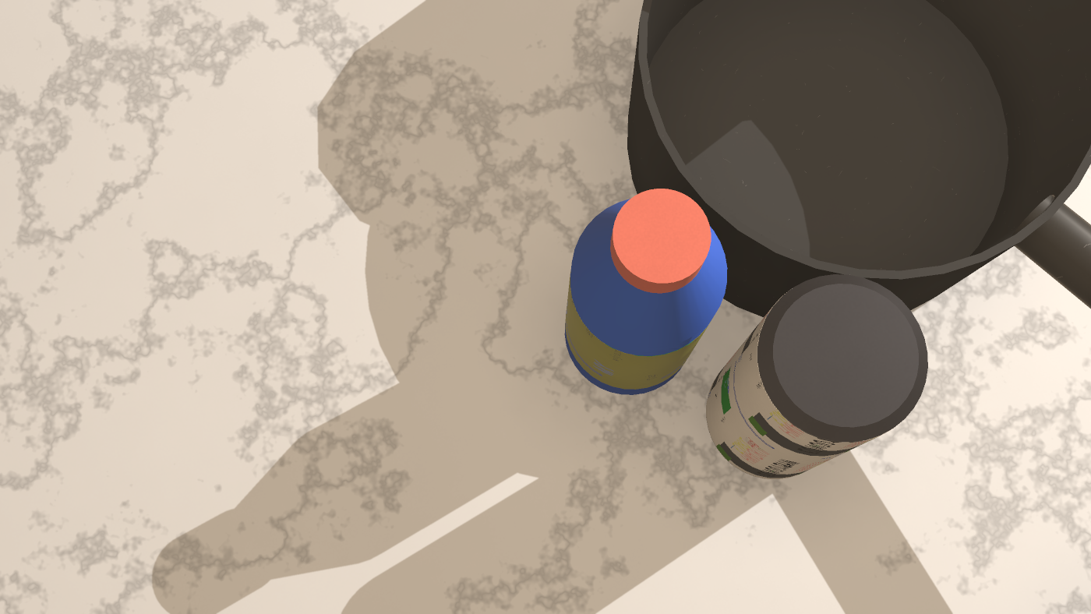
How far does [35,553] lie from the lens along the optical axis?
518 millimetres

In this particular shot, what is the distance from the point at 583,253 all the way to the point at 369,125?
0.163 metres

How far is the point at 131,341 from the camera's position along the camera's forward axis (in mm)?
537

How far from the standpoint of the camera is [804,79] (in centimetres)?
56.0

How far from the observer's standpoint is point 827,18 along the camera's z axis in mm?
566

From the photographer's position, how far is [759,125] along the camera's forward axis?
0.555 m

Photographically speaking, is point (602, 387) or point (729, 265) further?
point (602, 387)

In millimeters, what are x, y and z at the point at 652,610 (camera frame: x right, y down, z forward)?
(42, 120, 515)

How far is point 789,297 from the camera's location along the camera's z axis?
407 mm

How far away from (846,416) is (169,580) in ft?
0.913

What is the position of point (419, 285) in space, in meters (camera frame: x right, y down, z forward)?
(-0.052, -0.009, 0.543)

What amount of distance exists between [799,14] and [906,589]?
246mm

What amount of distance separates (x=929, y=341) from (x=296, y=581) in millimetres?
275

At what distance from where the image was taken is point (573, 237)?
1.798 feet

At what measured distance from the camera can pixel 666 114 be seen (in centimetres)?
55.6

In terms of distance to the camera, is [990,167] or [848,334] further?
[990,167]

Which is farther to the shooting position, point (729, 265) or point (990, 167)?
point (990, 167)

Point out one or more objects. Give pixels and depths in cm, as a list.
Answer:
- bottle (642, 291): 41.1 cm
